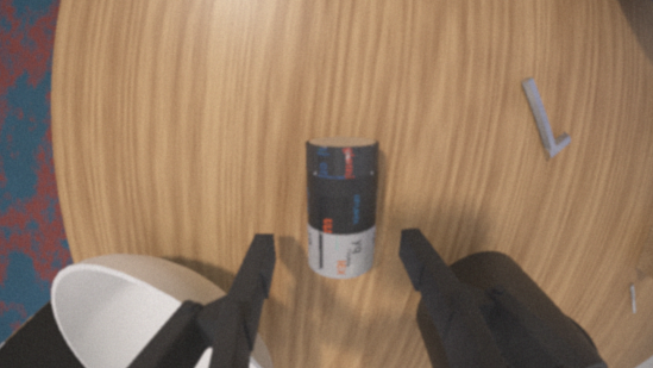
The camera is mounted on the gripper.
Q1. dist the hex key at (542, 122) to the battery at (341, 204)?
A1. About 127 millimetres apart.

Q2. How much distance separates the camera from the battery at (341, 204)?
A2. I'd say 119 millimetres.

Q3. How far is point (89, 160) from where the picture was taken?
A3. It's roughly 147 millimetres from the lens.

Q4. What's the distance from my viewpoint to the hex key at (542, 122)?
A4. 132 millimetres, roughly.

